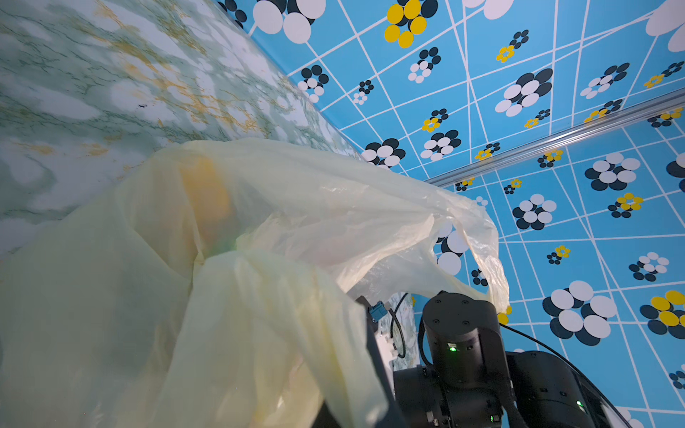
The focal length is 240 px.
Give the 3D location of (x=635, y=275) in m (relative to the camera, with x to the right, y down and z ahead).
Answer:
(0.673, 0.178, 0.580)

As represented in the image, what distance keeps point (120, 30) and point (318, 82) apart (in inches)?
14.66

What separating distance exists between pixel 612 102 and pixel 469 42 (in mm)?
504

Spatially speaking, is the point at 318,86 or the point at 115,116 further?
the point at 318,86

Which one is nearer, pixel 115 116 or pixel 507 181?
pixel 115 116

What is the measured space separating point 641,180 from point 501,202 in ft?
1.08

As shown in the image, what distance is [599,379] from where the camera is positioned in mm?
551

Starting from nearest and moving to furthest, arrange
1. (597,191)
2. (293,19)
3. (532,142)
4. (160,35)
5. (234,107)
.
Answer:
(160,35) < (234,107) < (293,19) < (597,191) < (532,142)

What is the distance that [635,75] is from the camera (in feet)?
2.00

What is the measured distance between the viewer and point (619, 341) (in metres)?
0.56

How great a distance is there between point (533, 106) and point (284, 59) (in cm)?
68.0

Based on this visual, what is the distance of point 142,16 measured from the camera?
29.8 cm

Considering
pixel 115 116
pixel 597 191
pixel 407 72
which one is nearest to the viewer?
pixel 115 116

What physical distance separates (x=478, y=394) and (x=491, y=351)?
50 mm

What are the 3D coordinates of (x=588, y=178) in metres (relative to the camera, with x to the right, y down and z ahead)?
(0.676, -0.053, 0.702)

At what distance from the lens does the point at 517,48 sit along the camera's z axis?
1.788 feet

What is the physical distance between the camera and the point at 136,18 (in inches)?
11.47

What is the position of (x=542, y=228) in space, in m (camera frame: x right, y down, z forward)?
(0.554, 0.085, 0.719)

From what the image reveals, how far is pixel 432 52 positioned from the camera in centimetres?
54.5

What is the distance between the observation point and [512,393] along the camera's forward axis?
222mm

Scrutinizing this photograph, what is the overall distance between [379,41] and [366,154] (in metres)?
0.34

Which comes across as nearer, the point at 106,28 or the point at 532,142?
the point at 106,28

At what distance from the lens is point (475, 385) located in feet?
0.76
